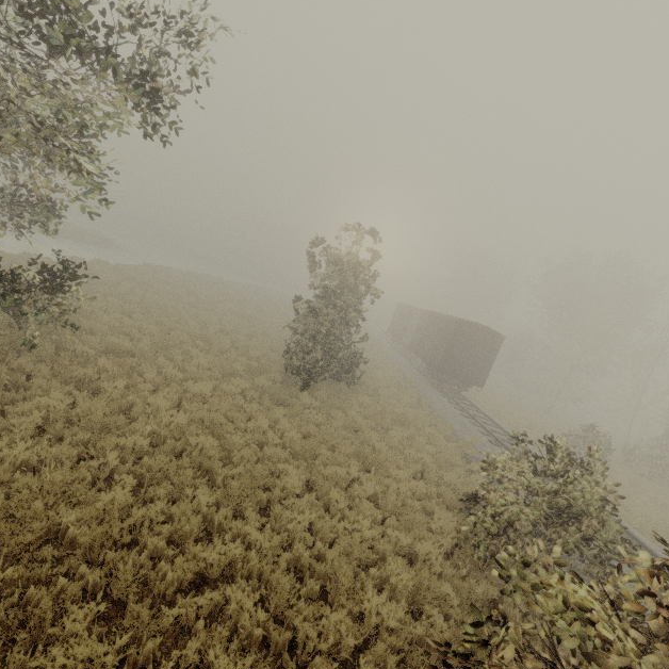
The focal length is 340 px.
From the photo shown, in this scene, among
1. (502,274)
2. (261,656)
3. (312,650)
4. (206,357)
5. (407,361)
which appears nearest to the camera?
(261,656)

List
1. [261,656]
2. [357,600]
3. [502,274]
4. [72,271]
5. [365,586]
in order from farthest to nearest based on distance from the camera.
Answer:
[502,274], [72,271], [365,586], [357,600], [261,656]

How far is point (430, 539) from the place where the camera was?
756 centimetres

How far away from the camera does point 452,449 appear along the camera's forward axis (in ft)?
43.7

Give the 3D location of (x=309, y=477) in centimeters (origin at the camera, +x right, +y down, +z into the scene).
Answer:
(-62, 357, 850)

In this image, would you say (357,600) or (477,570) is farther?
(477,570)

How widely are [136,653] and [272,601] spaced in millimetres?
1709

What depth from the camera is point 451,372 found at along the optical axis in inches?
875

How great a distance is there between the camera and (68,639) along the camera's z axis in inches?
141

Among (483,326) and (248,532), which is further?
(483,326)

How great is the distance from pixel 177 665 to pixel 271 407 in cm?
764

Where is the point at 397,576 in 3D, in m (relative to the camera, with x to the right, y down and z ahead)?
(1.16, 4.43, 6.24)

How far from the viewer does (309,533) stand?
20.8 feet

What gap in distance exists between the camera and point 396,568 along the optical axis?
21.1 ft

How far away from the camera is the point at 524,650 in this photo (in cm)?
383

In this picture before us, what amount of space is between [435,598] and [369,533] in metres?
1.55

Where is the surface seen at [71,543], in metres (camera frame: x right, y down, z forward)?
(-3.74, 2.99, 4.87)

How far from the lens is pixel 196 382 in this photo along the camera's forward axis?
439 inches

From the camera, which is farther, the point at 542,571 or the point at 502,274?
the point at 502,274
